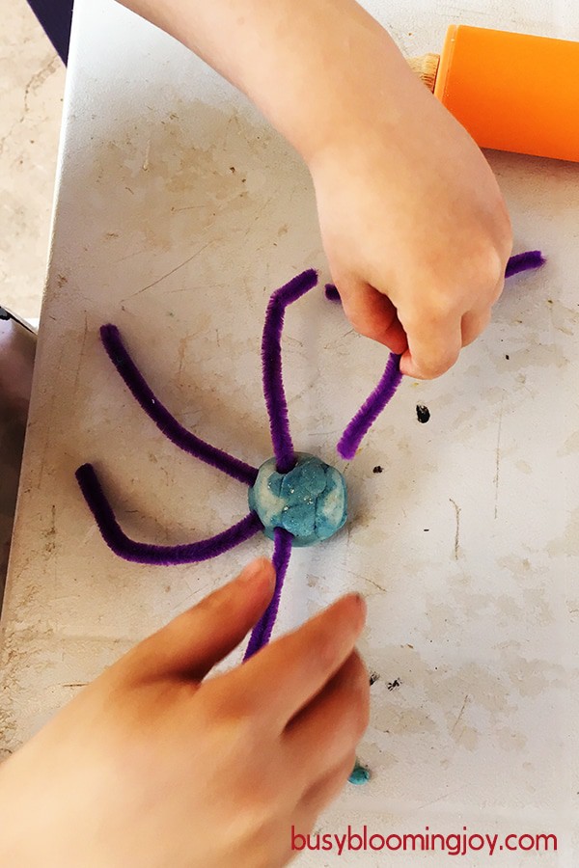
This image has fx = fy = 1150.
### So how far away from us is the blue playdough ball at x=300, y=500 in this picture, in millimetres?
That's 357 mm.

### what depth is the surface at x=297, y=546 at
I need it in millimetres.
It's 371 mm away.

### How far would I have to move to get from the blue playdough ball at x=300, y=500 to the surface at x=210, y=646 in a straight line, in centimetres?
Looks like 7.0 cm.

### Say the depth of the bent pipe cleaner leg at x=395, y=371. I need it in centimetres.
Close to 37.7 cm.

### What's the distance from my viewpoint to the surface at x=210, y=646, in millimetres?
It's 302 mm away.

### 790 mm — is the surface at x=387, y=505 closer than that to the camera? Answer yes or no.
Yes

